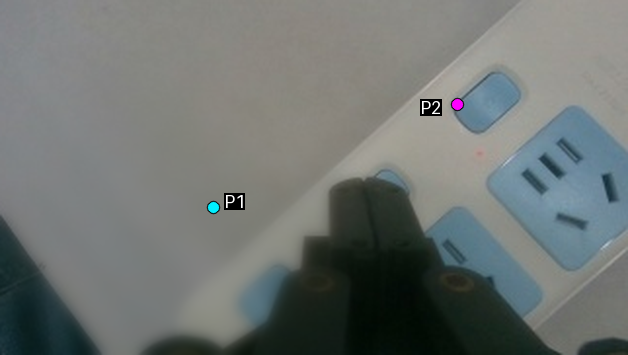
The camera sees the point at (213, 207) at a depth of 160 mm.
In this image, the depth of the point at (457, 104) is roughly 121 mm.
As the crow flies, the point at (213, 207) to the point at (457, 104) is 94 mm.
